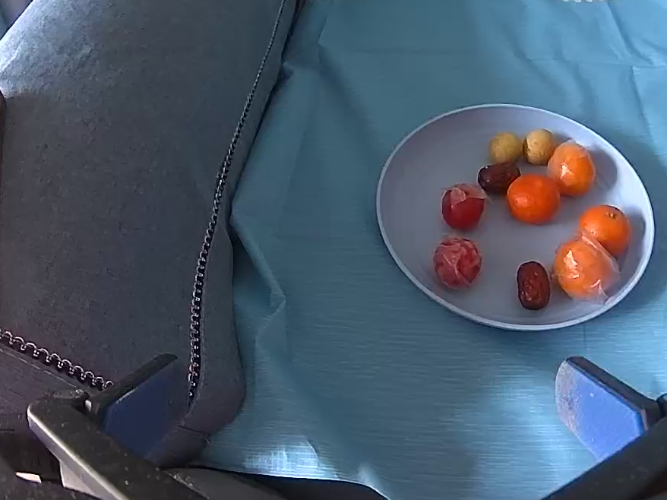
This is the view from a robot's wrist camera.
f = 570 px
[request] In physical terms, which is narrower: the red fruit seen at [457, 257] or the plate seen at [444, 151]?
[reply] The red fruit
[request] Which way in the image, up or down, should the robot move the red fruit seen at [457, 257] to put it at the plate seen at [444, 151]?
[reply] Up
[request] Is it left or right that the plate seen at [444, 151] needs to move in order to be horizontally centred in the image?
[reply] Left
